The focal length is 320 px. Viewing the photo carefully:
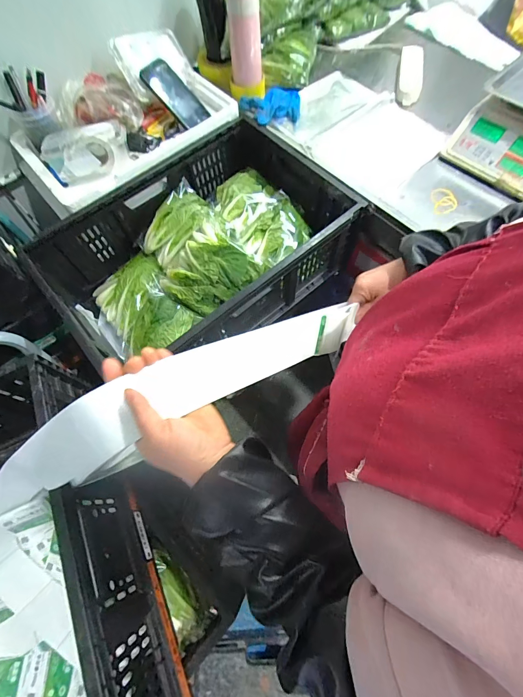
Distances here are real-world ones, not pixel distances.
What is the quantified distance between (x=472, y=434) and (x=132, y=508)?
580mm

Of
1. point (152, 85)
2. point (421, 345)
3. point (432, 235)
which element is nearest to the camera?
point (421, 345)

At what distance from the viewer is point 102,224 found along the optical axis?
0.703 metres

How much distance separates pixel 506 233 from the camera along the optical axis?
25.0cm

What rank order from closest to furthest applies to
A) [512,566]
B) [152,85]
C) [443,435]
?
[512,566] < [443,435] < [152,85]

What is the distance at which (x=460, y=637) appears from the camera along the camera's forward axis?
0.133m

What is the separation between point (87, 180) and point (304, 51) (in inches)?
24.17

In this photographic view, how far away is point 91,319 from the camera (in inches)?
30.07

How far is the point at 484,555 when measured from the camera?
144mm

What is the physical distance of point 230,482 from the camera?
0.925ft

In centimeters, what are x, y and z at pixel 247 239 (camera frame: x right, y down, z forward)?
(-3.2, -25.0, 74.3)

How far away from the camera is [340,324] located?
0.448 meters

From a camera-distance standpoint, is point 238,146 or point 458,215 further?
point 238,146

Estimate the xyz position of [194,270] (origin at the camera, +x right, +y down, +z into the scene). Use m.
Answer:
(-0.141, -0.164, 0.681)

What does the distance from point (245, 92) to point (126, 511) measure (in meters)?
0.930

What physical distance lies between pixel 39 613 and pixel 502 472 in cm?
69.8

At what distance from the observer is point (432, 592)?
0.151 meters

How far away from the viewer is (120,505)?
0.558 metres

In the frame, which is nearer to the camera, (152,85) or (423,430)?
(423,430)

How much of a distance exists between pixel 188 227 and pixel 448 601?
0.749 metres

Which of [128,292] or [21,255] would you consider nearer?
[21,255]

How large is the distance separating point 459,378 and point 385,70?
112.1 centimetres

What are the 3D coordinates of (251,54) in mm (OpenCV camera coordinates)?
(-22, -674, 745)
